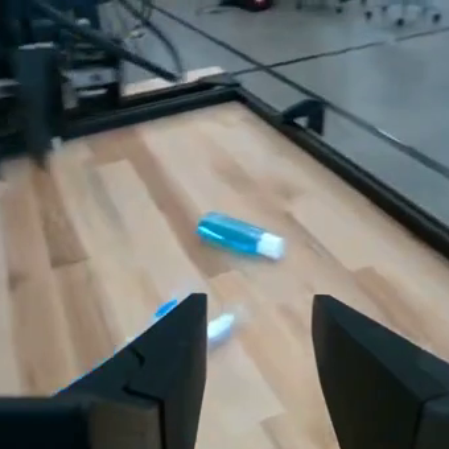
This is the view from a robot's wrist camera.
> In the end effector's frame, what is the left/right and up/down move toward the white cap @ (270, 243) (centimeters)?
It's 4 cm right and 10 cm down.
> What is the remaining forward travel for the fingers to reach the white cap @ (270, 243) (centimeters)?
30 cm from the fingertips.
